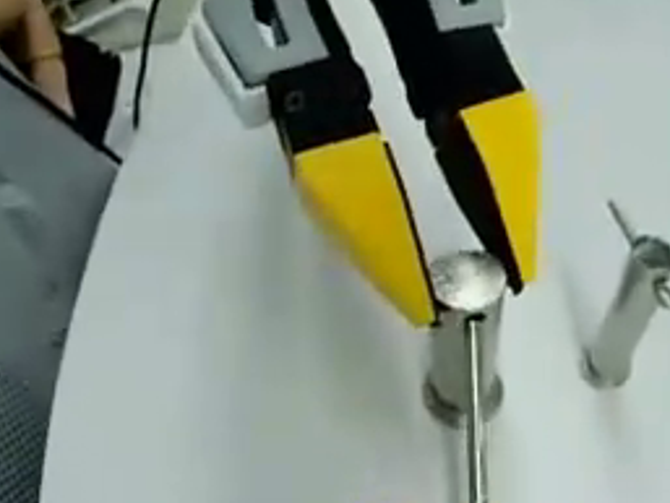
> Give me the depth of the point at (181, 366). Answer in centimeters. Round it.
The camera is 21 centimeters from the point at (181, 366).
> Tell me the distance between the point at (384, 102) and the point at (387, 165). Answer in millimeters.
Estimated: 183 millimeters.
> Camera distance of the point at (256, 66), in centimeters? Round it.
Approximately 13 centimeters.
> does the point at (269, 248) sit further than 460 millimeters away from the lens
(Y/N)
N
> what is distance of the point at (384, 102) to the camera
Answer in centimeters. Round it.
Maybe 30 centimeters.
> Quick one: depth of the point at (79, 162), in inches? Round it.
Its depth is about 11 inches.
